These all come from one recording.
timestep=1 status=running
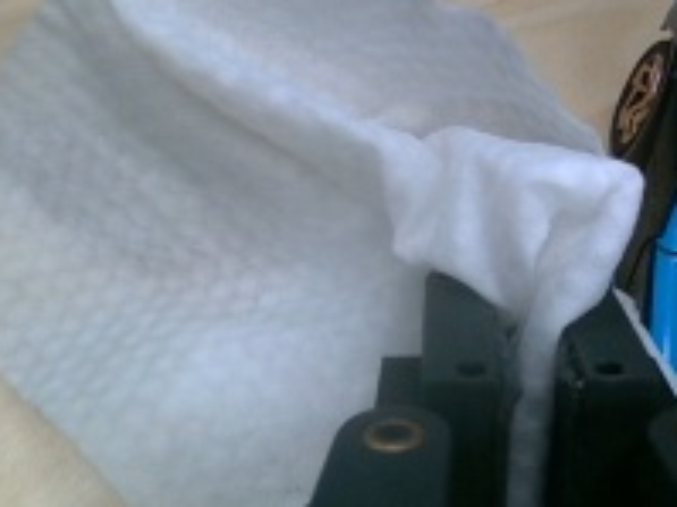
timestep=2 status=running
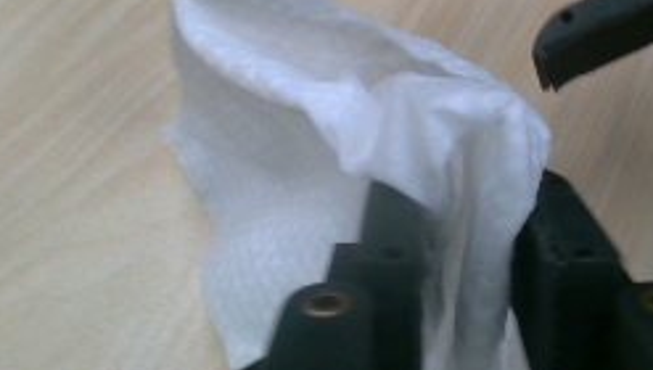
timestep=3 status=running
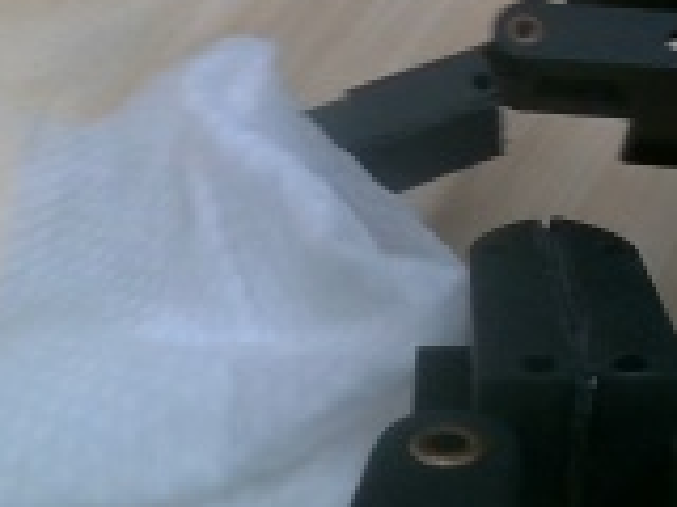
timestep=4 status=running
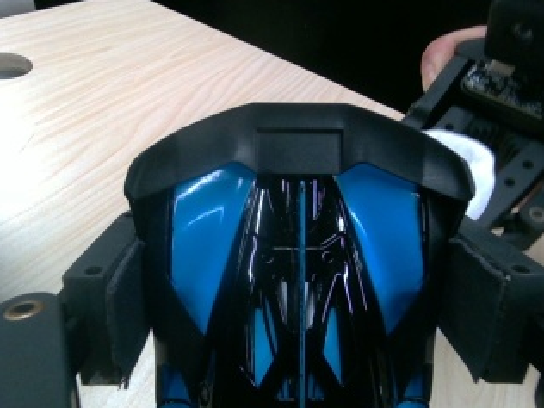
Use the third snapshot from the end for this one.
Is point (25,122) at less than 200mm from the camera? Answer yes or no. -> yes
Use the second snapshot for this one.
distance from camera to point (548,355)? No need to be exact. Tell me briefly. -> Depth: 70mm.
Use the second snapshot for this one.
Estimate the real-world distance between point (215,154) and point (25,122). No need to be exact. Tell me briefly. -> Around 52mm.
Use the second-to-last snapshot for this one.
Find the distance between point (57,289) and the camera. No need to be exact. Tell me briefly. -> 149mm.
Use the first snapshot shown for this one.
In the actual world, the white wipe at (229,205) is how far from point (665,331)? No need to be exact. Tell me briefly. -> ~62mm
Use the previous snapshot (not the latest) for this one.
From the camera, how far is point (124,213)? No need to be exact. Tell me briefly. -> 151mm from the camera.
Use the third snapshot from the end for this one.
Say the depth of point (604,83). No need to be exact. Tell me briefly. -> 203mm, roughly.
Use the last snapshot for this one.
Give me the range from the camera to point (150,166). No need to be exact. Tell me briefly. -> Depth: 72mm.
